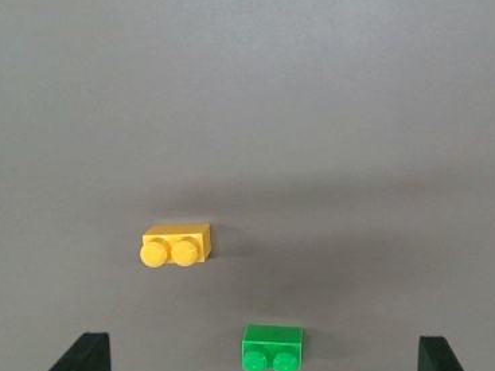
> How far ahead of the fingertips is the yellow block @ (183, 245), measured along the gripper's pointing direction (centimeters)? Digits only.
35.1
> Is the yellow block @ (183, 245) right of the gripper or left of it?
left
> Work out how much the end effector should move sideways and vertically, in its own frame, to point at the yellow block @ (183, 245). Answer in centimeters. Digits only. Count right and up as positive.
(-10.6, -6.4)
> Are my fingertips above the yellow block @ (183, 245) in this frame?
no
